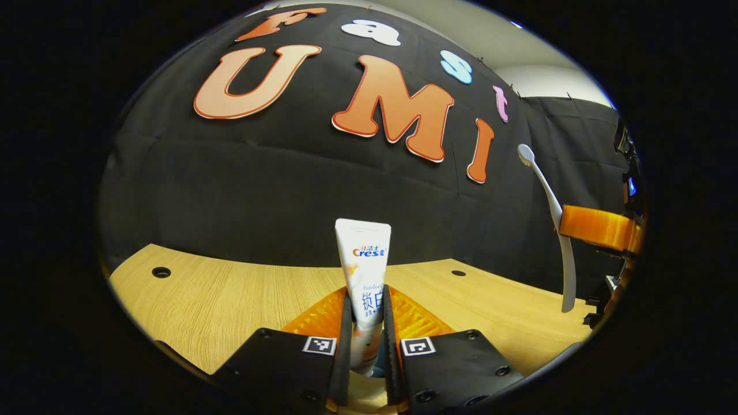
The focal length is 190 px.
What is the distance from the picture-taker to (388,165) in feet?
1.539

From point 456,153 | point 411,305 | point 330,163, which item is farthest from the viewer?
point 456,153

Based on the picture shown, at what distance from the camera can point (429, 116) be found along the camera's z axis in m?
0.480

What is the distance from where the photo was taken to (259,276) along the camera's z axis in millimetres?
328

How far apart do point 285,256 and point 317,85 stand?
478mm

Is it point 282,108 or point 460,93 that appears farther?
point 460,93

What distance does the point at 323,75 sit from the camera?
321 mm

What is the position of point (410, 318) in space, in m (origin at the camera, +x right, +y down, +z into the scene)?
(0.025, 0.072, 0.091)

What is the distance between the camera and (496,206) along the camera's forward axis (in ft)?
2.630

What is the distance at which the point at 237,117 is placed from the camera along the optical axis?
0.893ft

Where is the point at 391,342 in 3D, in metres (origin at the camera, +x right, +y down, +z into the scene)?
(0.011, 0.072, 0.067)

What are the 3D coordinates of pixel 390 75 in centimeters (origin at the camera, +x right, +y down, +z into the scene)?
(6.1, -44.2, 38.8)

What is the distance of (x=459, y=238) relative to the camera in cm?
70.4

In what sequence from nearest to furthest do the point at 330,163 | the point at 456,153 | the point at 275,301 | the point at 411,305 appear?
the point at 411,305
the point at 275,301
the point at 330,163
the point at 456,153

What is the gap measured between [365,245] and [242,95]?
44.9cm

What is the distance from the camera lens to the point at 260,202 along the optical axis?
35.4 cm

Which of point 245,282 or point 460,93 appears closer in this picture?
point 245,282

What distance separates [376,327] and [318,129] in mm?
414

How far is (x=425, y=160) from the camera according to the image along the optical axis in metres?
0.517

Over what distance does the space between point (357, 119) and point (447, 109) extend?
13.82 inches

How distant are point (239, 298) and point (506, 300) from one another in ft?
2.075

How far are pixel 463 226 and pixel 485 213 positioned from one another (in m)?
0.192

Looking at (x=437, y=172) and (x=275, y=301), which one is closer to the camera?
(x=275, y=301)
